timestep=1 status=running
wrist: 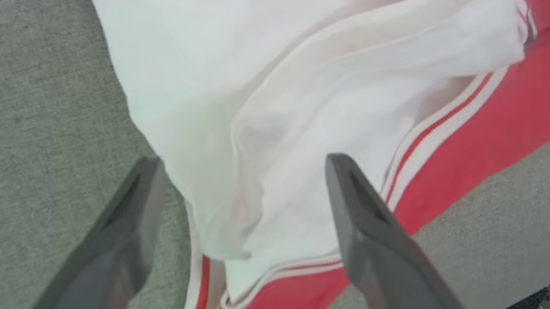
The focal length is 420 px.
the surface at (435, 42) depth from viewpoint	172 millimetres.
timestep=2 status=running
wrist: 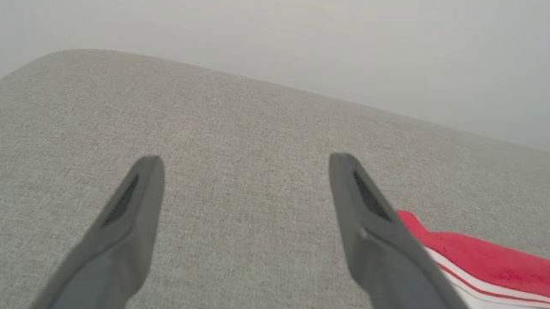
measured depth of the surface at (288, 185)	319 millimetres.
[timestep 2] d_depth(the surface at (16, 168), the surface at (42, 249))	44 millimetres.
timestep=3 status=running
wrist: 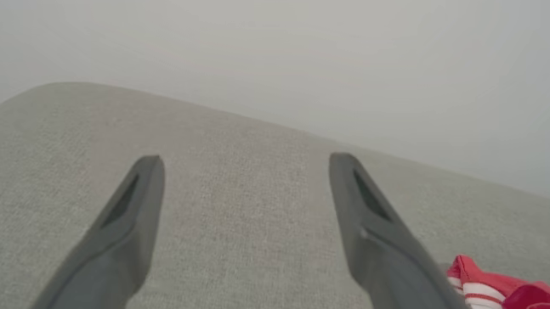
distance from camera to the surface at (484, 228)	398 millimetres.
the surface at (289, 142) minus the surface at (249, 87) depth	-198 millimetres.
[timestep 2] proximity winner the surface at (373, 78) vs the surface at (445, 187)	The surface at (445, 187).
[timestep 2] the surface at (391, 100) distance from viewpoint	656 millimetres.
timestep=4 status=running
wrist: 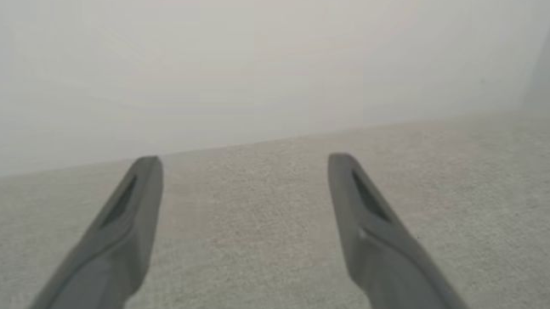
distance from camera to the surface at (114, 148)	442 millimetres.
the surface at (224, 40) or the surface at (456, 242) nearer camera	The surface at (456, 242).
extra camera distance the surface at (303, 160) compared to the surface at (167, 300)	98 millimetres.
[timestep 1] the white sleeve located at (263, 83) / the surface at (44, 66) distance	80 millimetres.
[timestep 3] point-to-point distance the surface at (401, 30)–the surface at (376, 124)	159 millimetres.
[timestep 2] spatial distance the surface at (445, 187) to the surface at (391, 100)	323 millimetres.
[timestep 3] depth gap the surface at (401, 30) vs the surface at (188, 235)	292 millimetres.
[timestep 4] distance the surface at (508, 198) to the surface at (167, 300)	212 millimetres.
